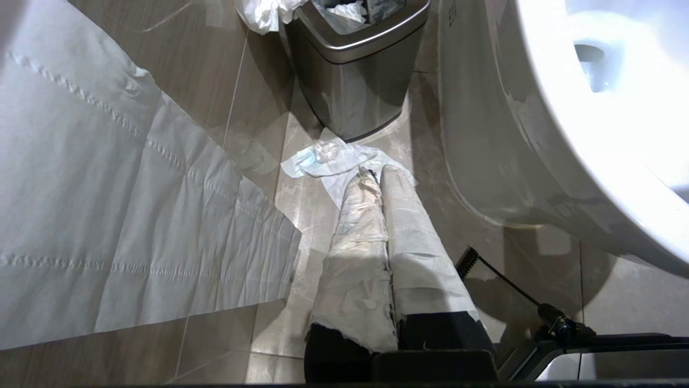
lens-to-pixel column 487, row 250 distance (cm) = 69.3
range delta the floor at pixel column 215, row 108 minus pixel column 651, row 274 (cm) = -24.7
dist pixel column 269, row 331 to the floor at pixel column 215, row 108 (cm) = 42.7
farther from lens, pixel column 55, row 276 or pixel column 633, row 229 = pixel column 633, row 229
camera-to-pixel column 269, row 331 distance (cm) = 65.9
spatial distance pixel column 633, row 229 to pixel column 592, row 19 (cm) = 37.4
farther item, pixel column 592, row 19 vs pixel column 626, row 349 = pixel column 592, row 19
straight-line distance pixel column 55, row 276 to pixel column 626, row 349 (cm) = 54.4
